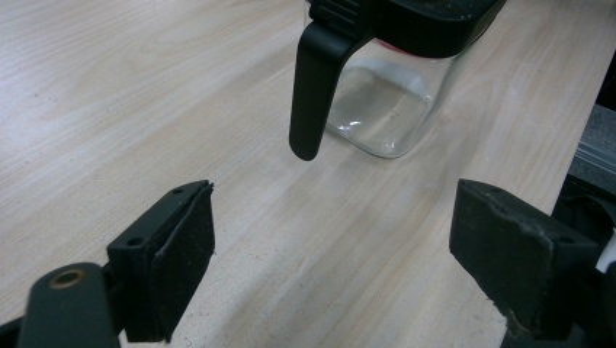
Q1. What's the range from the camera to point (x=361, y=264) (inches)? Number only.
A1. 5.4

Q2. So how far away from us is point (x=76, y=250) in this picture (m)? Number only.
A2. 0.133

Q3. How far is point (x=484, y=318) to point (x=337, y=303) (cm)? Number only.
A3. 6.1

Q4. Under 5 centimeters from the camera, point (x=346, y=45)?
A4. No.

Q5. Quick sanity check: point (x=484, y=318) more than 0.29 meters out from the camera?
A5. No.

